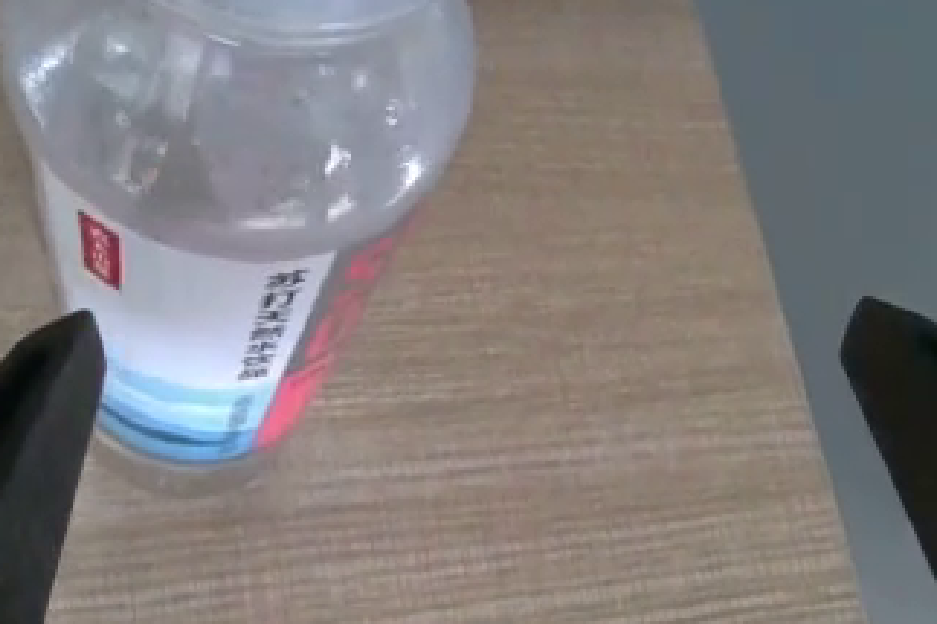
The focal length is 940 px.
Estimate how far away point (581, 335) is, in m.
0.289
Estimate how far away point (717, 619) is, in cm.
27.0
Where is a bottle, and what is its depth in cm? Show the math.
Location: (230, 213)
Edges: (33, 165), (445, 165)
Size in pixels = 445 − 33 = 412 px
Physical size ≈ 4.7 cm
Distance from the camera = focal length × physical size ÷ size in pixels = 940 × 4.7 ÷ 412 = 10.7 cm
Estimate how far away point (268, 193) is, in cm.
10.2
